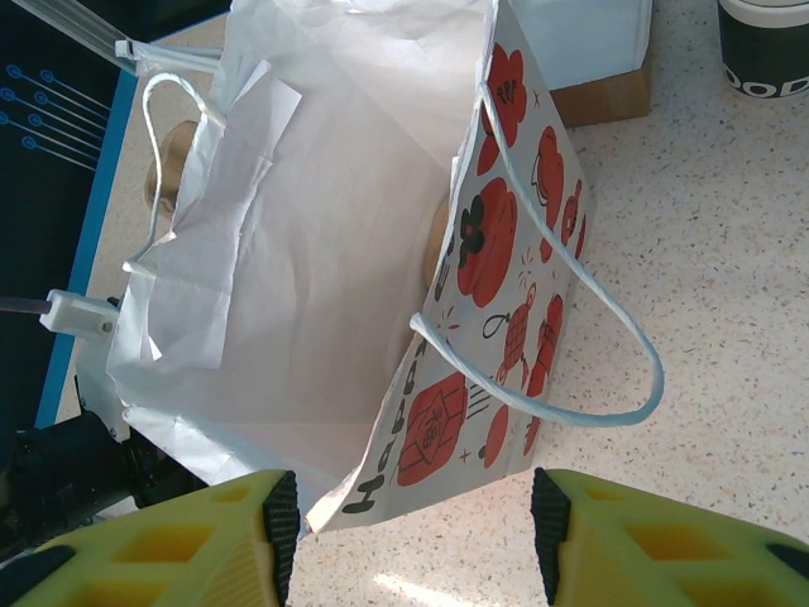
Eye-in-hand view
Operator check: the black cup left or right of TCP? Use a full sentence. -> Measured against the claw, the black cup lies right.
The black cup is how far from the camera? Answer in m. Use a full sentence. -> Measured from the camera, the black cup is 0.275 metres away.
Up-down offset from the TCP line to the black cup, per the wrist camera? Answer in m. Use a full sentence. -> To line the gripper up with the black cup in its own frame, it must move 0.086 metres up.
